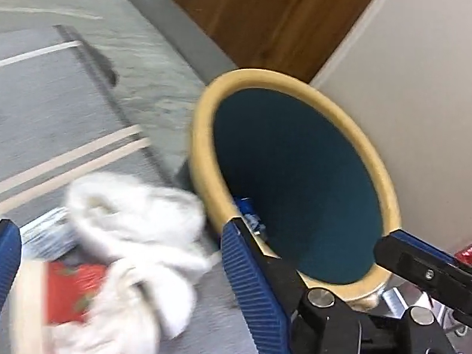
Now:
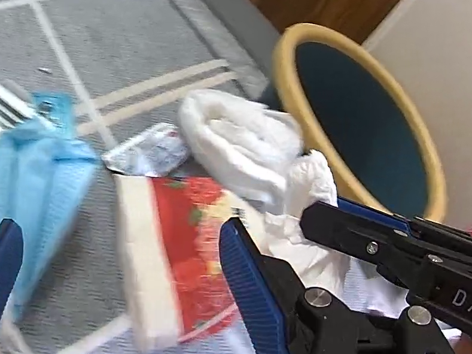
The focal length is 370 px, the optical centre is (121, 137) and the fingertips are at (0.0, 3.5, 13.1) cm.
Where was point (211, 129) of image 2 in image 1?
[90, 221]
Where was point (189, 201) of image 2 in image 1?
[76, 288]
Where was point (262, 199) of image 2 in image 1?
[147, 284]
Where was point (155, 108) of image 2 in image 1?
[51, 192]
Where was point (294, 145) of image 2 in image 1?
[188, 225]
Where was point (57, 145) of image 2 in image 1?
out of view
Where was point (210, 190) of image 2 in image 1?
[95, 277]
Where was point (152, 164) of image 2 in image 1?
[37, 253]
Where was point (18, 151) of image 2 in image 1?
out of view
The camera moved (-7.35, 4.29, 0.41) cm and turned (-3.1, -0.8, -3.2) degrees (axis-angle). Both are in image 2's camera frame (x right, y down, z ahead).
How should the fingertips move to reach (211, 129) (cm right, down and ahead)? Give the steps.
In image 1: (90, 221)
Lens distortion: small
Without the rotation = (90, 221) rotated by (3.1, 0.8, 3.2) degrees = (91, 198)
Shift in x = 91 − 211 = -120 px
Pixels from centre = 91 − 121 = -30 px
Depth = (focal length × move right − pixels from centre × move ahead) / shift = (370 × (-7.35) − (-30) × 0.41) / (-120) = (-2719.5 − (-12.3)) / (-120) = -2707.2 / (-120) = 22.6 cm
Right of the camera = (x − centre x) × depth / focal length = (211 − 121) × 22.6 / 370 = 5.5 cm
Down from the camera = (y − centre y) × depth / focal length = (129 − 137) × 22.6 / 370 = -0.5 cm
From the fingertips = (right, down, depth) − fingertips = (5.5, -0.5, 22.6) − (0.0, 3.5, 13.1) = (5.5, -4.0, 9.5) cm
Is that point where the fingertips would close? no
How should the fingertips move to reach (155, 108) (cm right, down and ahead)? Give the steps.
In image 1: (51, 192)
Lens distortion: small
Without the rotation = (51, 192) rotated by (3.1, 0.8, 3.2) degrees = (54, 168)
Shift in x = 54 − 155 = -101 px
Pixels from centre = 54 − 121 = -67 px
Depth = (focal length × move right − pixels from centre × move ahead) / shift = (370 × (-7.35) − (-67) × 0.41) / (-101) = (-2719.5 − (-27.47)) / (-101) = -2692.03 / (-101) = 26.7 cm
Right of the camera = (x − centre x) × depth / focal length = (155 − 121) × 26.7 / 370 = 2.5 cm
Down from the camera = (y − centre y) × depth / focal length = (108 − 137) × 26.7 / 370 = -2.1 cm
From the fingertips = (right, down, depth) − fingertips = (2.5, -2.1, 26.7) − (0.0, 3.5, 13.1) = (2.5, -5.6, 13.6) cm
Is that point where the fingertips would close? no
